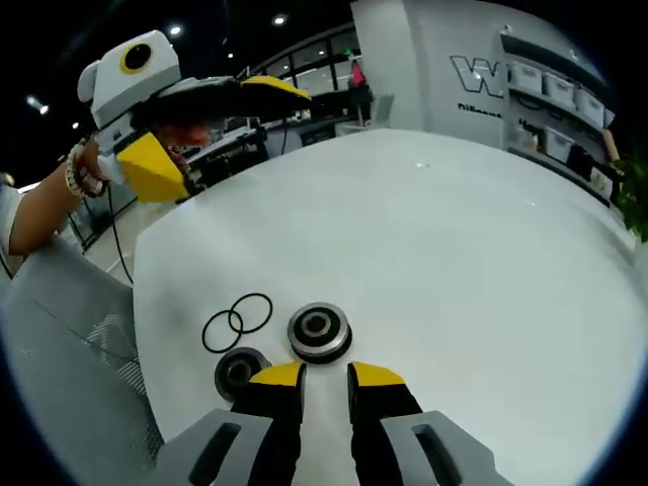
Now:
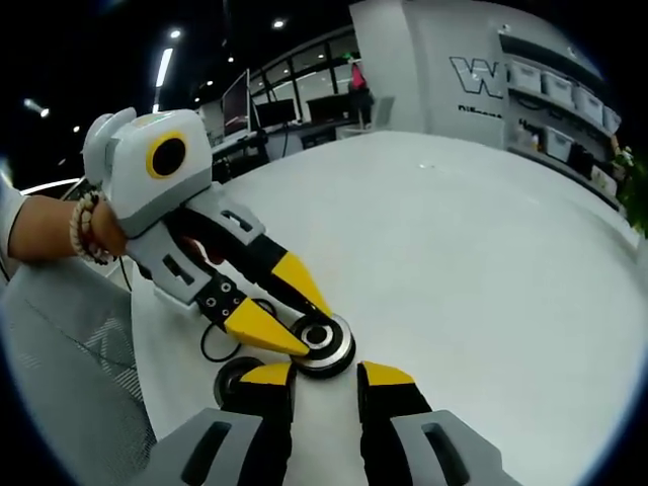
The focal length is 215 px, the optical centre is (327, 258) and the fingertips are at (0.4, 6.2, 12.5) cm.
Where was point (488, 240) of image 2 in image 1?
[482, 239]
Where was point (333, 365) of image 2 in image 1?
[329, 352]
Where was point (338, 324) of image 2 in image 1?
[335, 315]
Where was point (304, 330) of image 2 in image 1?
[304, 319]
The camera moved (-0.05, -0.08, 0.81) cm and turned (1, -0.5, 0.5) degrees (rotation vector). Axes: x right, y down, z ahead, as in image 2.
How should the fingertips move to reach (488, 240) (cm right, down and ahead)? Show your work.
In image 1: (482, 239)
Lens distortion: too large to triangulate
Estimated depth ≈ 20.0 cm
Right of the camera ≈ 18.9 cm
Down from the camera ≈ -2.1 cm
From the fingertips = (right, down, depth) − fingertips = (18.9, -2.1, 20.0) − (0.4, 6.2, 12.5) = (18.5, -8.3, 7.5) cm
If I closed now, would that point be between the fingertips? no
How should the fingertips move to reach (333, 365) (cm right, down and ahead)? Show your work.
In image 1: (329, 352)
Lens distortion: small
With the camera's turn undone = (329, 352) rotated by (-1, 0.5, -0.5) degrees = (332, 356)
Shift in y = 356 − 365 = -9 px, too small to triangulate
Estimated depth ≈ 11.6 cm
Right of the camera ≈ 0.4 cm
Down from the camera ≈ 6.3 cm
From the fingertips = (right, down, depth) − fingertips = (0.4, 6.3, 11.6) − (0.4, 6.2, 12.5) = (0.0, 0.1, -0.9) cm
If I closed now, would that point be between the fingertips? yes
